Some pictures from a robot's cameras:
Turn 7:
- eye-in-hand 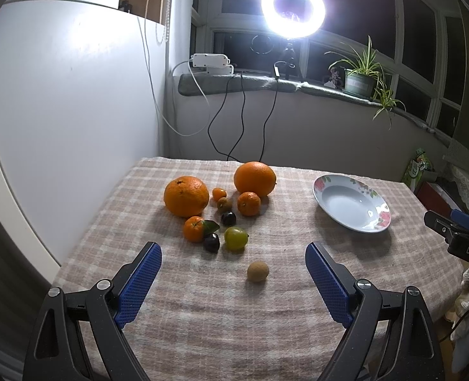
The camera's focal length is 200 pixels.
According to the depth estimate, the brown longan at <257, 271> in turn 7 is 222 millimetres from the camera.
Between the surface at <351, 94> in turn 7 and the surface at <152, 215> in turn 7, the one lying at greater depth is the surface at <351, 94> in turn 7.
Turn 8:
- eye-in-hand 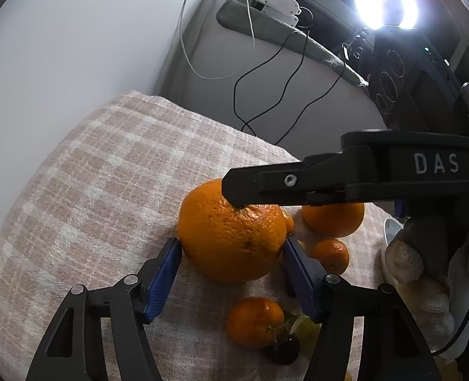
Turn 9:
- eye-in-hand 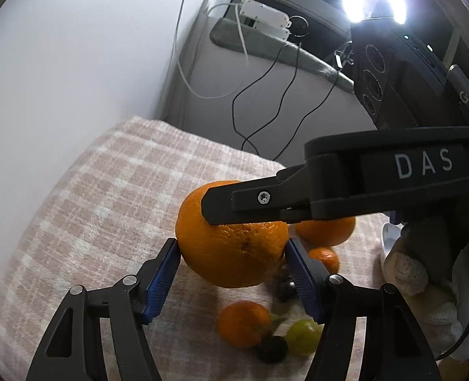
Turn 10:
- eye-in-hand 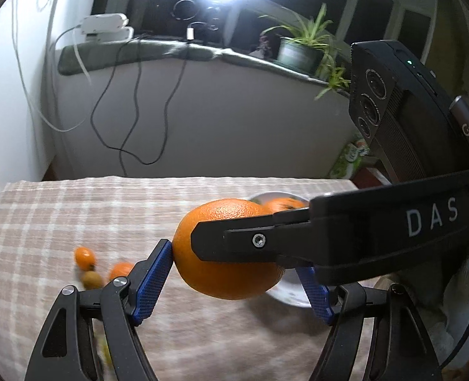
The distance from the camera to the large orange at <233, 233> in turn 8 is 97 millimetres.
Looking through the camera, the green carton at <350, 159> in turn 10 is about 834 millimetres away.
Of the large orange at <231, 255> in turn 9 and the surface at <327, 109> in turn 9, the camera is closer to the large orange at <231, 255> in turn 9.
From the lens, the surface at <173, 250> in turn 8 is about 102 millimetres away.
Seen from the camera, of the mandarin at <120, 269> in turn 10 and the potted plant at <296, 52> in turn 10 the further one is the potted plant.
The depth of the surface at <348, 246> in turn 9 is 246 millimetres.
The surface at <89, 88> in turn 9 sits 164 millimetres from the camera.
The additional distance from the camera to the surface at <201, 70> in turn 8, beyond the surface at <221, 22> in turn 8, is 107 millimetres.
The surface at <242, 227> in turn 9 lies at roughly 99 millimetres from the camera.
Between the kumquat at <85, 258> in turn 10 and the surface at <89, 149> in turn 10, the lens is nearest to the kumquat at <85, 258> in turn 10.
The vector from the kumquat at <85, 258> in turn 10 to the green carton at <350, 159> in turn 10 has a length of 1018 millimetres.
